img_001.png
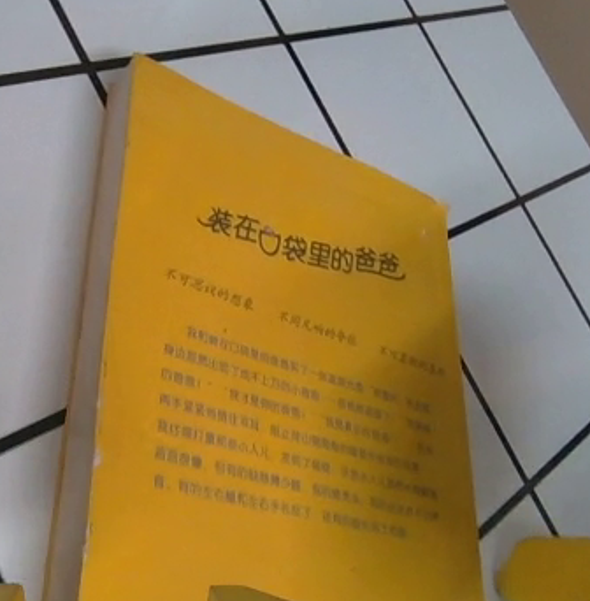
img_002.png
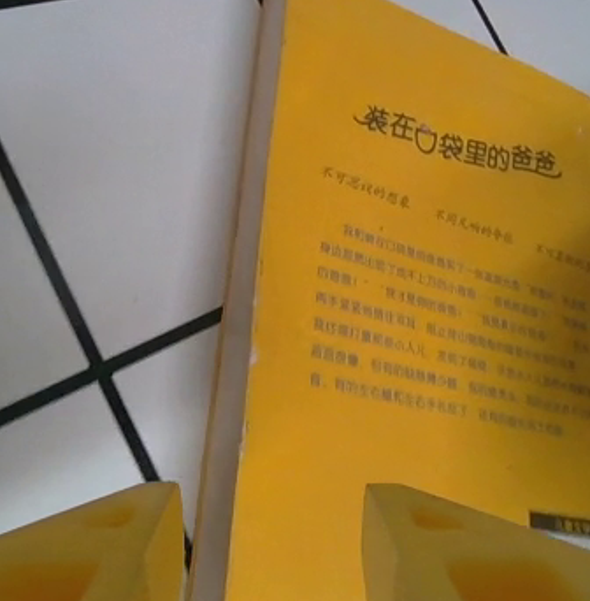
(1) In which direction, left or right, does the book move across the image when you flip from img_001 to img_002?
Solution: right
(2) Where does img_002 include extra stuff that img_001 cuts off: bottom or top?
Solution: bottom
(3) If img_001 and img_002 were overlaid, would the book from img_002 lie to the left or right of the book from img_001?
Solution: right
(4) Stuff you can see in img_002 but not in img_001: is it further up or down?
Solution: down
